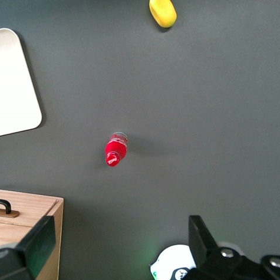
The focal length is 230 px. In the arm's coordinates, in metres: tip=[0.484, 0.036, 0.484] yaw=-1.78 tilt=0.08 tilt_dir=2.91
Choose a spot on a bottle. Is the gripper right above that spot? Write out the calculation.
Bottle: at (115, 149)
Where the gripper would land: (131, 124)
Offset right in the picture ≈ -0.033 m
Offset up in the picture ≈ -0.038 m
Picture right, in the arm's axes = (cos(yaw), sin(yaw)) = (cos(-1.78), sin(-1.78)) = (-0.208, -0.978)
Picture up, in the arm's axes = (-sin(yaw), cos(yaw)) = (0.978, -0.208)
Move = offset right × picture right + offset up × picture up = -0.033 × (-0.208, -0.978) + (-0.038) × (0.978, -0.208) = (-0.030, 0.040) m
Goal = tip + move = (0.484, 0.036) + (-0.030, 0.040) = (0.454, 0.076) m
Length of the move = √((-0.030)² + 0.040²) = 0.050 m
Lined up (within 0.02 m)? 0.050 ≥ 0.02, so no
